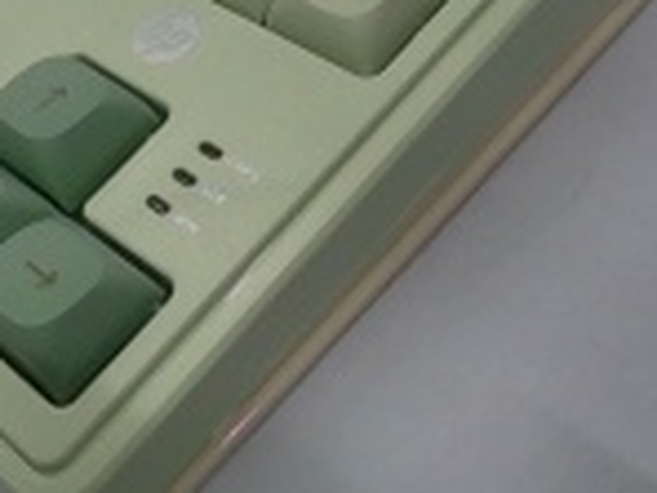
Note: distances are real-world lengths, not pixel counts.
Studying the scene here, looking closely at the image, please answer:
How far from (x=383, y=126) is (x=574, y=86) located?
4.5cm

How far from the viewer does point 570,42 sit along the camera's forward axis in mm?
149

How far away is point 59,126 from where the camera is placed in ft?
0.392

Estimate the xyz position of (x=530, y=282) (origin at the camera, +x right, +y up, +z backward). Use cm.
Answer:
(2.7, -0.5, -13.7)

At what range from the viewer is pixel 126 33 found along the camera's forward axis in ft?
0.441

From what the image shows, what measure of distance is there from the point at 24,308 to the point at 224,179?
3.0 cm

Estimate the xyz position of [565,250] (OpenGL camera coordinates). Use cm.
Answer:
(3.2, -0.1, -14.0)

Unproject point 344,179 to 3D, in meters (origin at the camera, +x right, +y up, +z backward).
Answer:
(0.001, 0.008, -0.120)

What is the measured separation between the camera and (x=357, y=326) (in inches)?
5.31

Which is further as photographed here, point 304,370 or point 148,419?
point 304,370

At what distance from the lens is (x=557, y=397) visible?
0.421 ft

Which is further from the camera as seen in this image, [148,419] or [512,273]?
[512,273]

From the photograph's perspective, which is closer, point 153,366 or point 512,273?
point 153,366

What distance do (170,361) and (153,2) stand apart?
0.056 meters

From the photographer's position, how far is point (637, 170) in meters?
0.147

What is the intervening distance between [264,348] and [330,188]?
0.021m

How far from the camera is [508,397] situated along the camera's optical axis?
12.8 centimetres

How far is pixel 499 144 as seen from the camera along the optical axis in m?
0.146

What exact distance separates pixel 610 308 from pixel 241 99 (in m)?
0.056

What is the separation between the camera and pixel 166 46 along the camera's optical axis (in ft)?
0.435

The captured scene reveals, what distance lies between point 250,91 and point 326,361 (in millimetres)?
38
